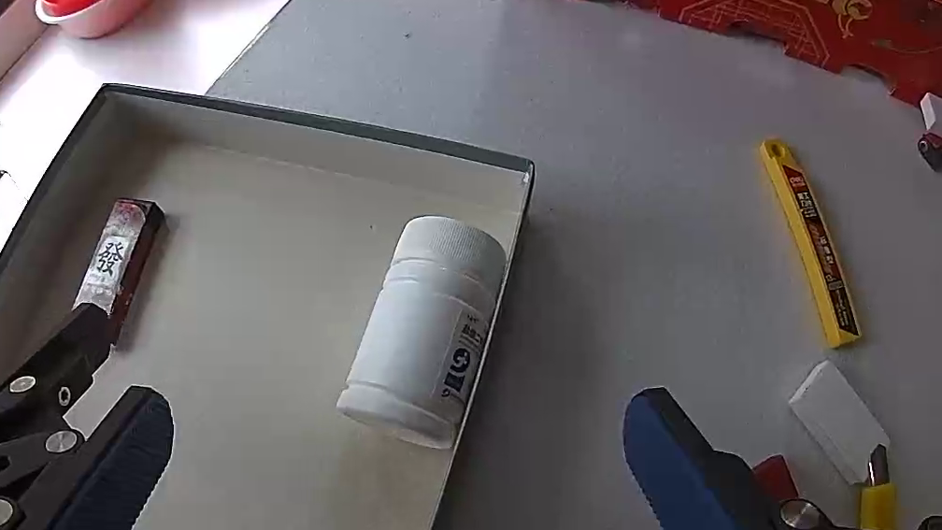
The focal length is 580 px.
Q1. Suppose a light puff of air blows the white bottle near (419,351) slightly toward the camera's right. Do the white bottle near (419,351) and the yellow cutter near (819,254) end up further apart or closer together?
A. closer together B. further apart
A1. A.

Q2. Suppose a half-photo thumbnail must include the yellow cutter. Which half, left or right, should it show?
A. right B. left
A2. A.

